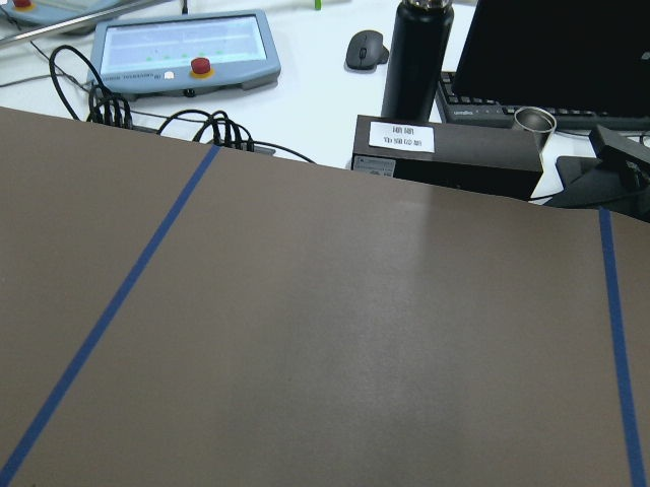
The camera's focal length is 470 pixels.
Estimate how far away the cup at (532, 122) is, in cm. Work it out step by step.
Real size ≈ 5.9 cm
Endpoints: (518, 110), (549, 136)
Size in the image = √((549 − 518)² + (136 − 110)²) = 40 px
Distance from the camera = focal length × real size / size in the image = 470 × 5.9 / 40 = 69.3 cm
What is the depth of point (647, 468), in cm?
31.4
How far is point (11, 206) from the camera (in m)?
0.443
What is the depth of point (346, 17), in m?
0.923
